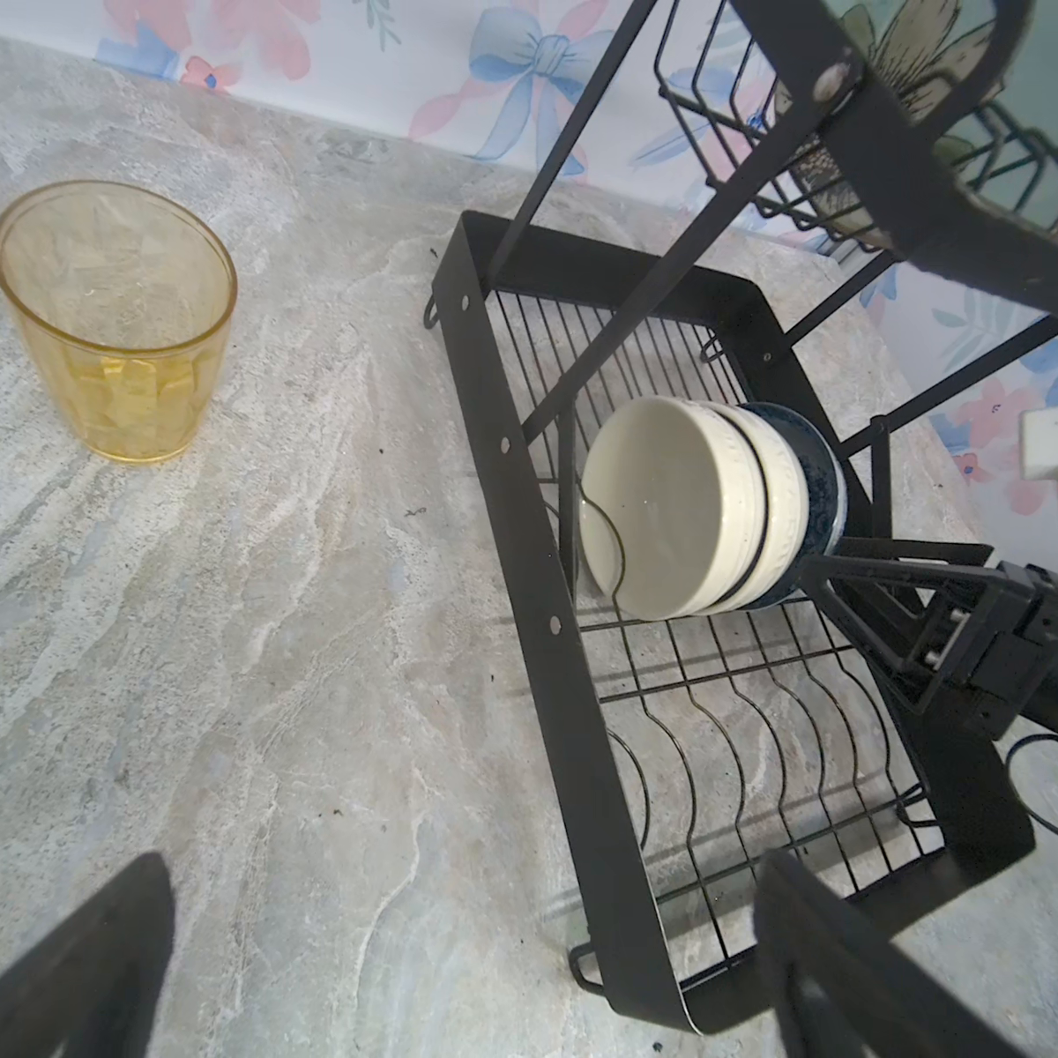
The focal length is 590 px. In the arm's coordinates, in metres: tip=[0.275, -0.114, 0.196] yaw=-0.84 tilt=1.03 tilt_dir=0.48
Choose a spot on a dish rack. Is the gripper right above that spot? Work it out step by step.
Dish rack: at (727, 740)
Going straight down, the gripper lands at: (288, 897)
Offset right in the image: about 0.252 m
Offset up in the image: about 0.078 m
Image right, in the arm's axes = (cos(yaw), sin(yaw)) = (cos(-0.84), sin(-0.84)) = (0.667, -0.745)
Image up, in the arm's axes = (-sin(yaw), cos(yaw)) = (0.745, 0.667)
Move = offset right * image right + offset up * image up = 0.252 * (0.667, -0.745) + 0.078 * (0.745, 0.667) = (0.226, -0.136) m
Target = tip + move = (0.275, -0.114) + (0.226, -0.136) = (0.501, -0.250) m
Distance to move = sqrt(0.226^2 + (-0.136)^2) = 0.264 m
Lined up (within 0.02 m)? 0.264 >= 0.02, so no
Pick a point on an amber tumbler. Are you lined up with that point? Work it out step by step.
Amber tumbler: at (99, 244)
Going straight down, the gripper lands at: (288, 897)
Offset right in the image: about -0.122 m
Offset up in the image: about 0.230 m
Image right, in the arm's axes = (cos(yaw), sin(yaw)) = (cos(-0.84), sin(-0.84)) = (0.667, -0.745)
Image up, in the arm's axes = (-sin(yaw), cos(yaw)) = (0.745, 0.667)
Move = offset right * image right + offset up * image up = -0.122 * (0.667, -0.745) + 0.230 * (0.745, 0.667) = (0.090, 0.244) m
Target = tip + move = (0.275, -0.114) + (0.090, 0.244) = (0.365, 0.130) m
Distance to move = sqrt(0.090^2 + 0.244^2) = 0.260 m
Lined up (within 0.02 m)? 0.260 >= 0.02, so no
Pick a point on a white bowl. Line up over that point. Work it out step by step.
White bowl: at (668, 468)
Going straight down, the gripper lands at: (288, 897)
Offset right in the image: about 0.159 m
Offset up in the image: about 0.184 m
Image right, in the arm's axes = (cos(yaw), sin(yaw)) = (cos(-0.84), sin(-0.84)) = (0.667, -0.745)
Image up, in the arm's axes = (-sin(yaw), cos(yaw)) = (0.745, 0.667)
Move = offset right * image right + offset up * image up = 0.159 * (0.667, -0.745) + 0.184 * (0.745, 0.667) = (0.243, 0.004) m
Target = tip + move = (0.275, -0.114) + (0.243, 0.004) = (0.518, -0.110) m
Distance to move = sqrt(0.243^2 + 0.004^2) = 0.243 m
Lined up before the move (within 0.02 m)? 0.243 >= 0.02, so no
